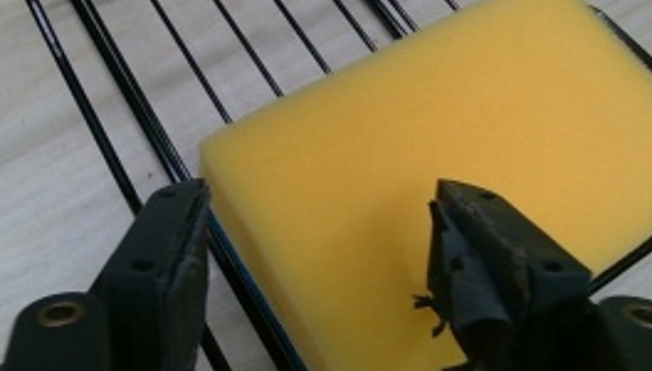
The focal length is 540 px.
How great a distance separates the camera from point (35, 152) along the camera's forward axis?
175 mm

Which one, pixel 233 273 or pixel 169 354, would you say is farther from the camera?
pixel 233 273

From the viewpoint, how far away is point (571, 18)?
0.145 m

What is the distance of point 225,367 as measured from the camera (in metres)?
0.158

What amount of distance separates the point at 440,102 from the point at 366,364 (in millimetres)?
63

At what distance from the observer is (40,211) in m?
0.167

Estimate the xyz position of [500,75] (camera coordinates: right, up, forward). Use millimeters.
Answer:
(42, 27, 136)

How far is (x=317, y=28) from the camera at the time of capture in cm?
21.4

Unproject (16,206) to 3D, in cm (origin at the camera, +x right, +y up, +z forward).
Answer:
(-10.2, -0.7, 16.7)

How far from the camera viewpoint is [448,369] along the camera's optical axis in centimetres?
9.7

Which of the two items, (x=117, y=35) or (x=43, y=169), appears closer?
(x=43, y=169)

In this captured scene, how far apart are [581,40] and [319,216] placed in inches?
3.31

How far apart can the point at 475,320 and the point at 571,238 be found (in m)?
0.038

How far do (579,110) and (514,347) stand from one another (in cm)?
8.2

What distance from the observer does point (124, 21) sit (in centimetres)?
20.0

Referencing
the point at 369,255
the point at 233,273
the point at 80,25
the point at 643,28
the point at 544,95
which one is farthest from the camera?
the point at 643,28

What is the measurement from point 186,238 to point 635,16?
23.9 cm

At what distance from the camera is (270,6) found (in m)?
0.214

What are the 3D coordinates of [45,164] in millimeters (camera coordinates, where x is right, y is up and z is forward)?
(-95, 7, 174)

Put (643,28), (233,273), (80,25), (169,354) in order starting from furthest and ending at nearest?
(643,28), (80,25), (233,273), (169,354)

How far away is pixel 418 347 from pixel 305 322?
24 mm

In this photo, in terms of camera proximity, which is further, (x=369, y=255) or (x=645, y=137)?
(x=645, y=137)

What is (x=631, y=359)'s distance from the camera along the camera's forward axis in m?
0.063
